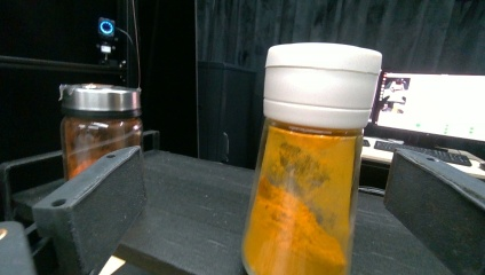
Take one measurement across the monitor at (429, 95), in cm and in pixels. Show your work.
Real size ~ 38.5 cm
Edges: (428, 134), (431, 75)
Apparent size = sqrt((431 - 428)**2 + (134 - 75)**2) = 59 px
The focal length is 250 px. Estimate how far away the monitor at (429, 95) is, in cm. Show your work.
Depth = focal length * real size / apparent size = 250 * 38.5 / 59 = 163.1 cm
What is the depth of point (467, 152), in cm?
161.6
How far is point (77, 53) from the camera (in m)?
1.121
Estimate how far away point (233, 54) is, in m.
2.367
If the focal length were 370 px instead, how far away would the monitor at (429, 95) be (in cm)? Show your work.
Depth = focal length * real size / apparent size = 370 * 38.5 / 59 = 241.4 cm
